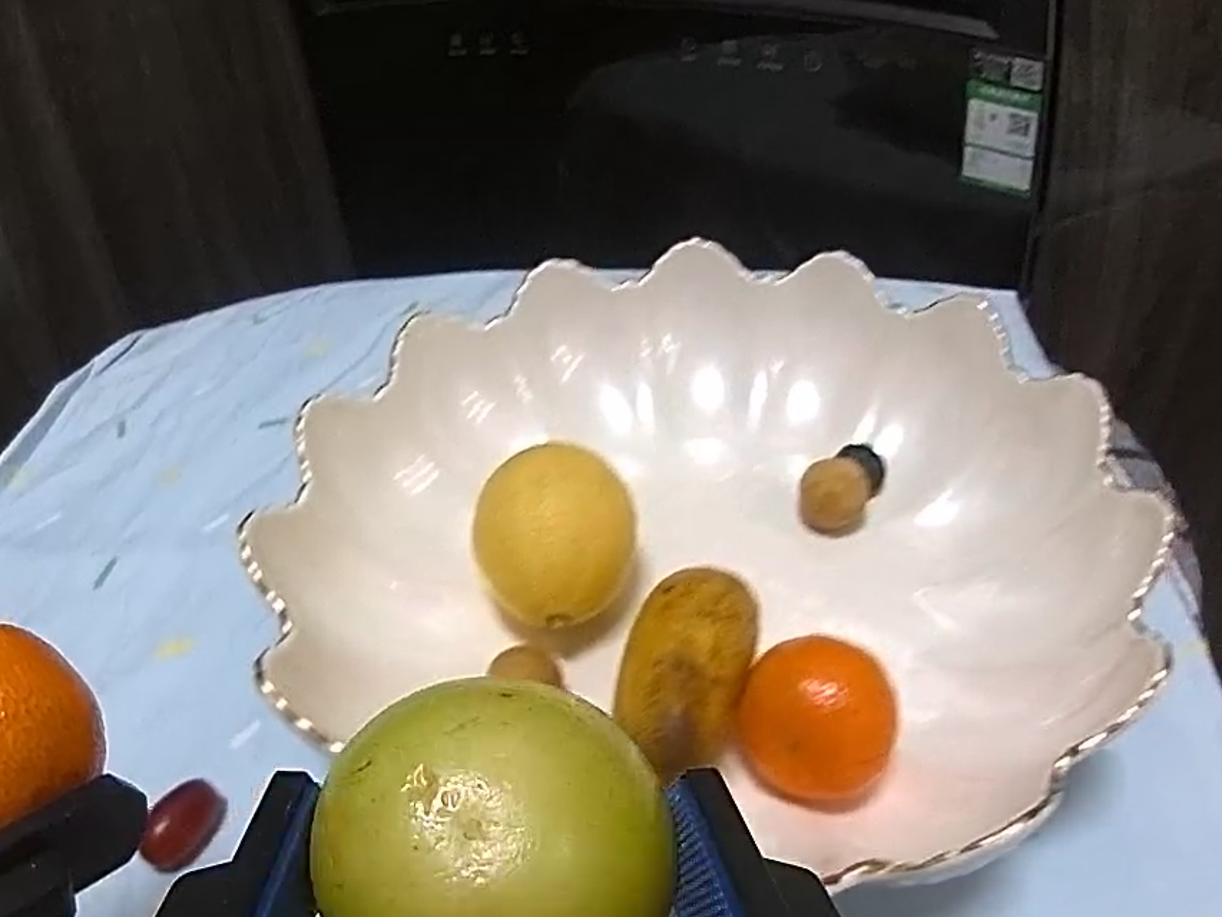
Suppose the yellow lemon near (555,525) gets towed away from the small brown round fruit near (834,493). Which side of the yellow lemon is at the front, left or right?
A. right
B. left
B
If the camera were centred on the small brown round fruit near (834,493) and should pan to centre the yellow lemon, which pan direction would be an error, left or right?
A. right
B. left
A
